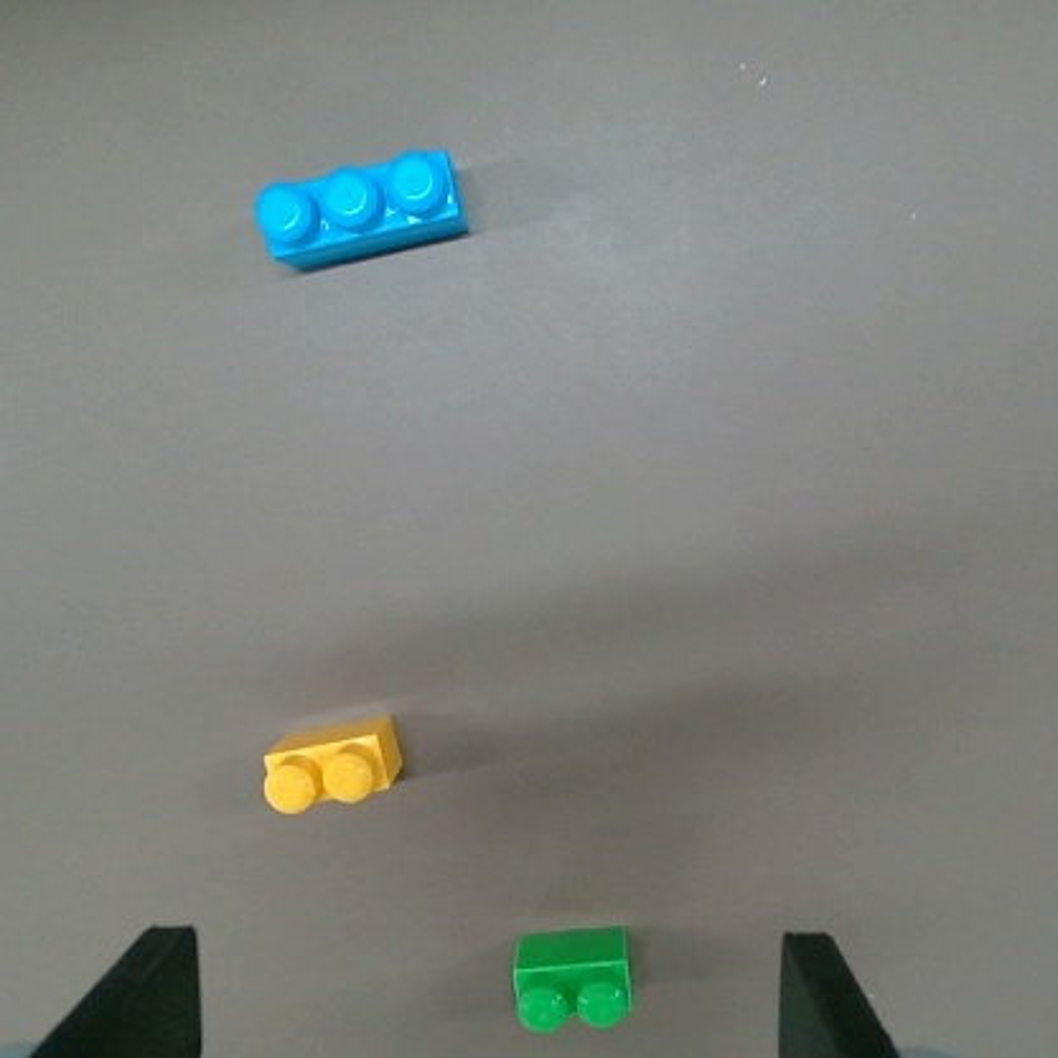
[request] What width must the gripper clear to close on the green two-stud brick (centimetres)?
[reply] Somewhere near 4.4 centimetres.
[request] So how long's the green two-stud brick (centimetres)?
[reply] Approximately 6.2 centimetres.
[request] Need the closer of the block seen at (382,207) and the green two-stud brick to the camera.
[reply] That would be the block.
